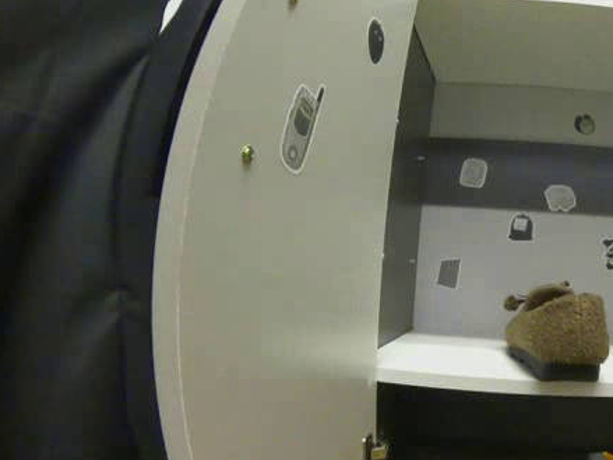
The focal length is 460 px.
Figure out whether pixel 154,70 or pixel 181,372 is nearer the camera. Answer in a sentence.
Of pixel 181,372 and pixel 154,70, the shallower in depth is pixel 181,372.
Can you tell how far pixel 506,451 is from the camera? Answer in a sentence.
The z-distance from the camera to pixel 506,451 is 23.2 inches.
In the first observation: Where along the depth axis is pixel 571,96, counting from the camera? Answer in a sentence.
Judging by eye, pixel 571,96 is 23.7 inches from the camera.
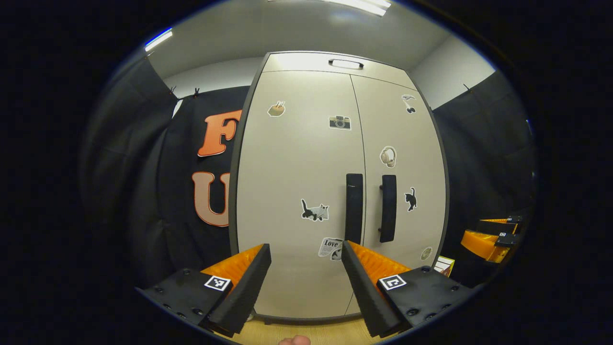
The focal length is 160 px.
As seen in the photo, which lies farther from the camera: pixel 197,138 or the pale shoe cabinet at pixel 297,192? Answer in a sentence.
When pixel 197,138 and the pale shoe cabinet at pixel 297,192 are compared by camera distance, the farther is pixel 197,138.
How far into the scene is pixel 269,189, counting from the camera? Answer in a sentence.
The estimated depth of pixel 269,189 from the camera is 12.2 inches.
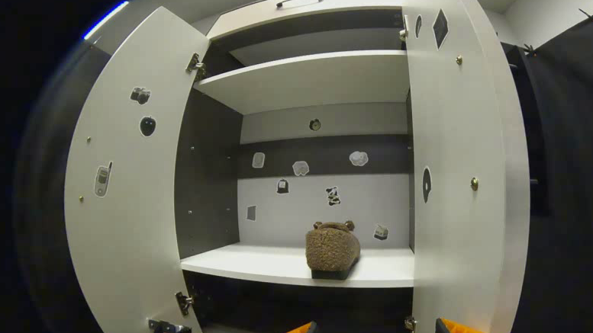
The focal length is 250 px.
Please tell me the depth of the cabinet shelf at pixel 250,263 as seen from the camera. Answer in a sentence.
The picture puts the cabinet shelf at pixel 250,263 at a depth of 18.5 inches.
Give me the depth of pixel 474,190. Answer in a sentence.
The distance between the lens and pixel 474,190 is 4.6 inches.
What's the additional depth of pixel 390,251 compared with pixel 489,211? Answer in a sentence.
Subtracting the depth of pixel 489,211 from that of pixel 390,251 gives 16.1 inches.
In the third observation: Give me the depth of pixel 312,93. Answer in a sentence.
The distance between the lens and pixel 312,93 is 24.7 inches.
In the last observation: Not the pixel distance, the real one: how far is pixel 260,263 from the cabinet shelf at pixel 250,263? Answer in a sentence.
As the crow flies, pixel 260,263 to the cabinet shelf at pixel 250,263 is 0.9 inches.
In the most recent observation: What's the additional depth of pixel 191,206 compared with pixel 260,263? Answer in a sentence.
The front-to-back separation from pixel 260,263 back to pixel 191,206 is 2.9 inches.
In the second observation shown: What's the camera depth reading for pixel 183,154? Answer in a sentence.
The camera sees pixel 183,154 at a depth of 30.1 inches.
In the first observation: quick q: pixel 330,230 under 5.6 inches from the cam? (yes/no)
No.
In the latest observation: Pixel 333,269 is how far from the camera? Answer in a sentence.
Pixel 333,269 has a depth from the camera of 13.0 inches.
